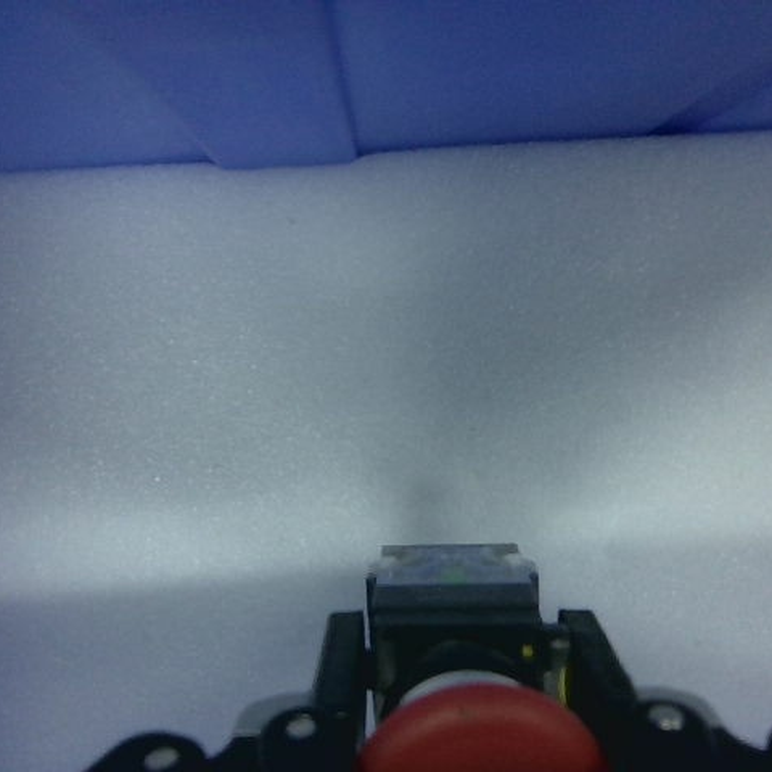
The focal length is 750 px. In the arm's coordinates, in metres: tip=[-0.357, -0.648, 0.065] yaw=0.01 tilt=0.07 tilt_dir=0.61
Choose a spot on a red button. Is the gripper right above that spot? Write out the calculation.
Red button: pixel (483, 727)
Spot straight below the gripper: (442, 595)
Gap right in the image ≈ -0.003 m
Gap up in the image ≈ 0.013 m, ignoring height (the point only appears below the landing spot because of the viewpoint)
Image right, in the arm's axes = (cos(yaw), sin(yaw)) = (cos(0.01), sin(0.01)) = (1.000, 0.010)
Image up, in the arm's axes = (-sin(yaw), cos(yaw)) = (-0.010, 1.000)
Move = gap right · image right + gap up · image up = -0.003 · (1.000, 0.010) + 0.013 · (-0.010, 1.000) = (-0.003, 0.013) m
Goal = tip + move = (-0.357, -0.648) + (-0.003, 0.013) = (-0.360, -0.635) m
Distance to move = √((-0.003)² + 0.013²) = 0.013 m
Lined up (within 0.02 m)? 0.013 < 0.02, so yes
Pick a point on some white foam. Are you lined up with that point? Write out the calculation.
White foam: pixel (185, 386)
Spot straight below the gripper: (442, 595)
Gap right in the image ≈ -0.064 m
Gap up in the image ≈ 0.058 m
Image right, in the arm's axes = (cos(yaw), sin(yaw)) = (cos(0.01), sin(0.01)) = (1.000, 0.010)
Image up, in the arm's axes = (-sin(yaw), cos(yaw)) = (-0.010, 1.000)
Move = gap right · image right + gap up · image up = -0.064 · (1.000, 0.010) + 0.058 · (-0.010, 1.000) = (-0.065, 0.057) m
Goal = tip + move = (-0.357, -0.648) + (-0.065, 0.057) = (-0.422, -0.591) m
Distance to move = √((-0.065)² + 0.057²) = 0.086 m
Lined up (within 0.02 m)? 0.086 ≥ 0.02, so no
